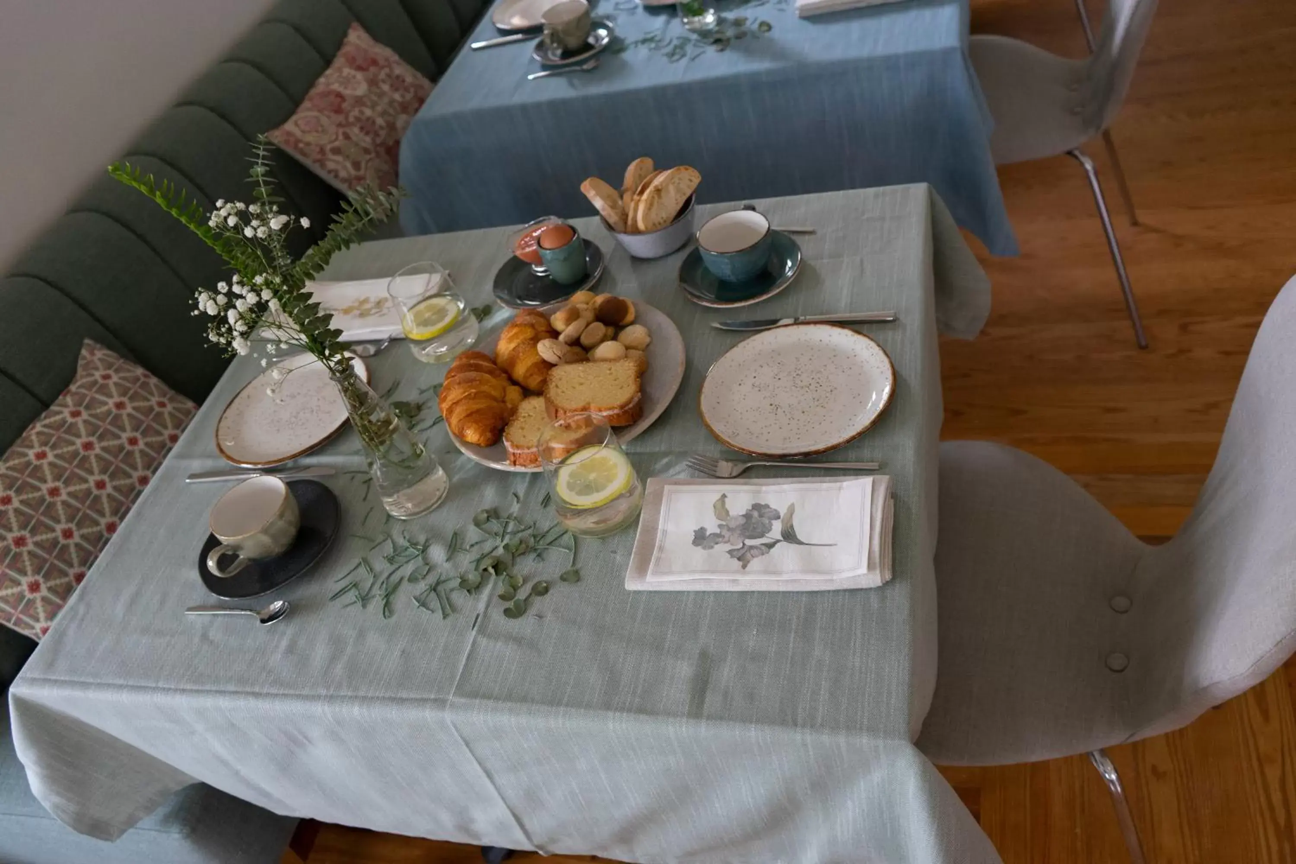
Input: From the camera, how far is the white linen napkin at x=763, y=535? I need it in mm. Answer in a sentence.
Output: The camera sees the white linen napkin at x=763, y=535 at a depth of 1255 millimetres.
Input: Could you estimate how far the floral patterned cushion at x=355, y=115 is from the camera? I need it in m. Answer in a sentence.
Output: Measured from the camera, the floral patterned cushion at x=355, y=115 is 2.339 metres away.
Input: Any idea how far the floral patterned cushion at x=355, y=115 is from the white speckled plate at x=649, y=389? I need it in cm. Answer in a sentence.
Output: The floral patterned cushion at x=355, y=115 and the white speckled plate at x=649, y=389 are 116.6 centimetres apart.
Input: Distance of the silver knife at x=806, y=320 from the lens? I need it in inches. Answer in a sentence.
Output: In camera coordinates, the silver knife at x=806, y=320 has a depth of 57.1 inches.
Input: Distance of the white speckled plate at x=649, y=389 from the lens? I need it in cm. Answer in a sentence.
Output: The camera is separated from the white speckled plate at x=649, y=389 by 143.0 centimetres.
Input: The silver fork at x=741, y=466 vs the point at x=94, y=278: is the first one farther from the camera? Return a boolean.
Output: False
